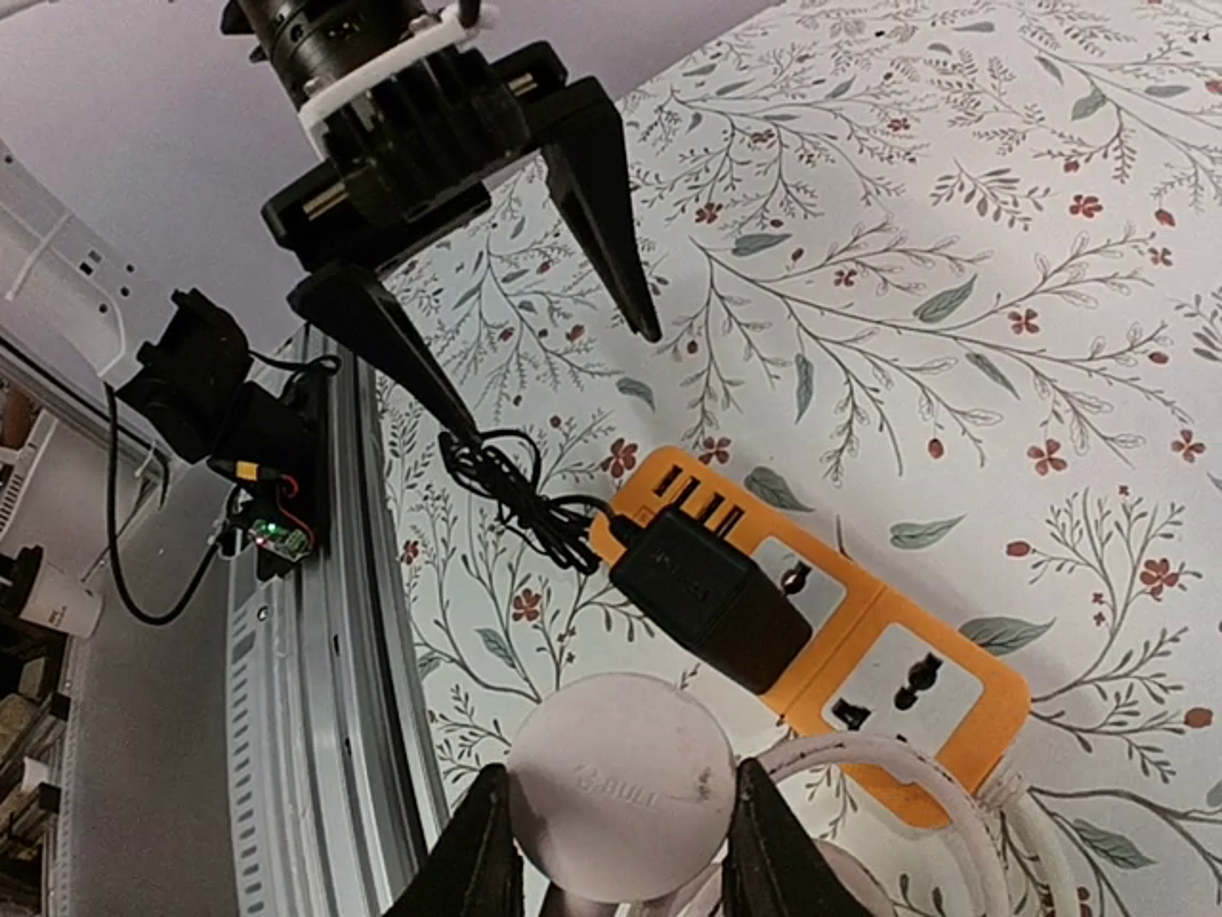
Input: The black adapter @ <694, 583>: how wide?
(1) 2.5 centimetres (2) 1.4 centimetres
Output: 1
